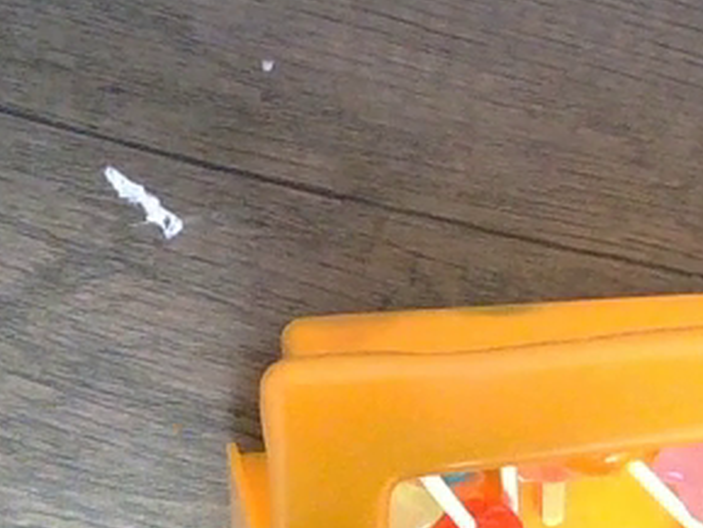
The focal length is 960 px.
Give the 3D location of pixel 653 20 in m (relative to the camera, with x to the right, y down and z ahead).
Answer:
(0.050, -0.041, 0.161)

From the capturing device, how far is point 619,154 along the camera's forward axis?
16.2 centimetres

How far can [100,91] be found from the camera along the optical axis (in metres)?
0.147

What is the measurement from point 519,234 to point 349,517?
0.090 metres

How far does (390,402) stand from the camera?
0.079m

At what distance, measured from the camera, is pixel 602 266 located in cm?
16.4

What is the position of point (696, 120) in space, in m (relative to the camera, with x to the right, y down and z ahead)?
(0.059, -0.024, 0.164)

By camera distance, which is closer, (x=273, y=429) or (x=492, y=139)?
(x=273, y=429)

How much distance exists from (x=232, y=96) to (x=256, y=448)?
0.188 ft

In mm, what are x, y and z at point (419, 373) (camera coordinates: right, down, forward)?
(6, 9, 79)

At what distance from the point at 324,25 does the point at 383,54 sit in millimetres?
10

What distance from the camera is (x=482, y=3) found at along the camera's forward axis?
0.156 metres

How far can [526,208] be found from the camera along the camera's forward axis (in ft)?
0.526

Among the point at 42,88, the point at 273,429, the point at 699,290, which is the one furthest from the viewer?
the point at 699,290

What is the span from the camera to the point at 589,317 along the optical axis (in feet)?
0.488

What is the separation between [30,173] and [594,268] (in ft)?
0.308

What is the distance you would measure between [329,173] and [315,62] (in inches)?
0.70

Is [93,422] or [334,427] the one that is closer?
[334,427]

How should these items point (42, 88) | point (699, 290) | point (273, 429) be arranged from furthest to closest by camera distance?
point (699, 290), point (42, 88), point (273, 429)

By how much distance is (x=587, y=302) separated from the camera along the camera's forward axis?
6.31 inches

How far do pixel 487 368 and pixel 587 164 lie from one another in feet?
0.295

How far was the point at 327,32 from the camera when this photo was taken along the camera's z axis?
0.152 m

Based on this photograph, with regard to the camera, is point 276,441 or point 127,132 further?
point 127,132
